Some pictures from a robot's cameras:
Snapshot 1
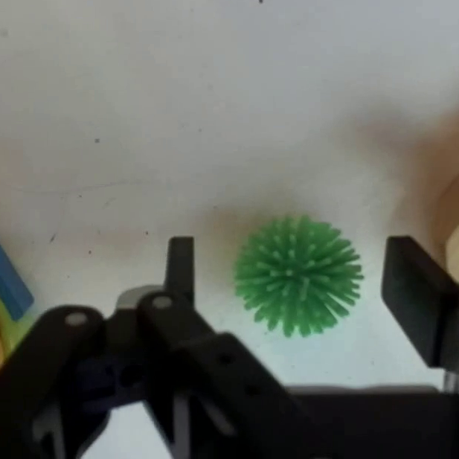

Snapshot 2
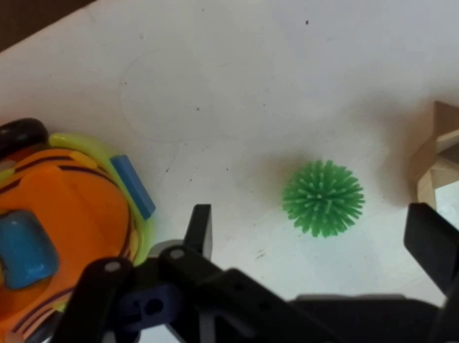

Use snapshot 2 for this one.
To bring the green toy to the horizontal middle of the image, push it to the left.
